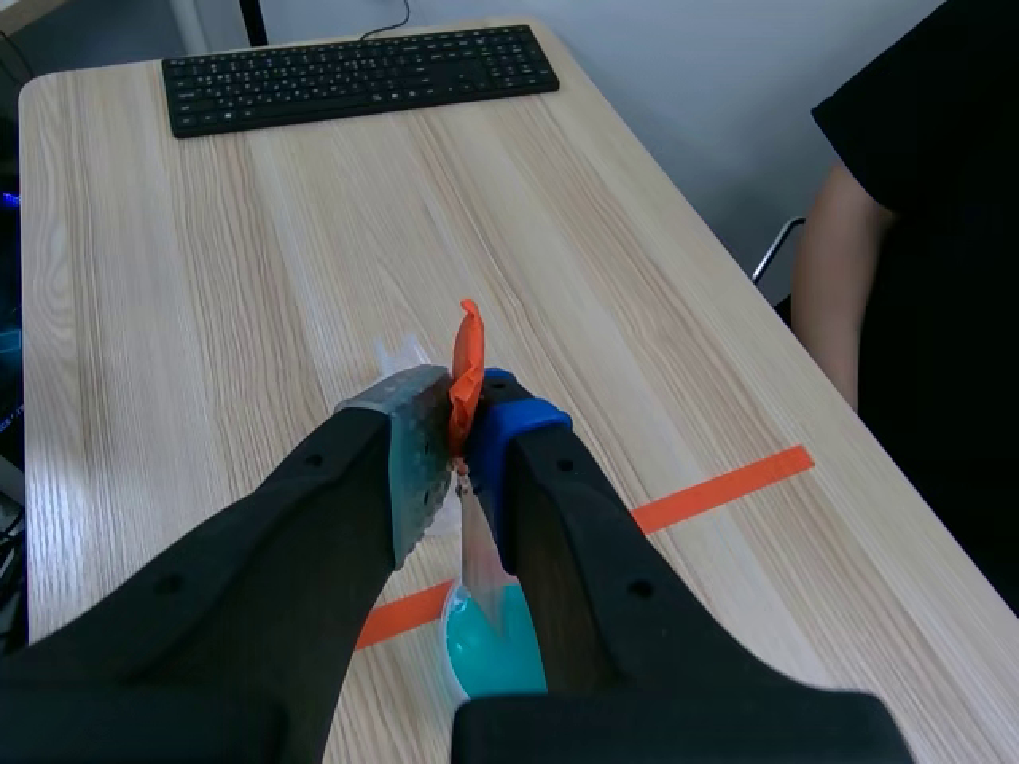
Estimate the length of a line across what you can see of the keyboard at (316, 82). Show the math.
Physical size ~ 41.6 cm
Edge pixels: (167, 99), (545, 57)
Apparent size = sqrt((545 - 167)**2 + (99 - 57)**2) = 380 px
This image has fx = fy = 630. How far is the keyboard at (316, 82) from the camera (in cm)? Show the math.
Depth = focal length * physical size / apparent size = 630 * 41.6 / 380 = 69.0 cm
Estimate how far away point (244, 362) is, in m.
0.486
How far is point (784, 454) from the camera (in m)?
0.494
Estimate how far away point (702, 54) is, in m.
0.779
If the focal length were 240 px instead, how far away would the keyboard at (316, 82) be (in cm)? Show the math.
Depth = focal length * physical size / apparent size = 240 * 41.6 / 380 = 26.3 cm
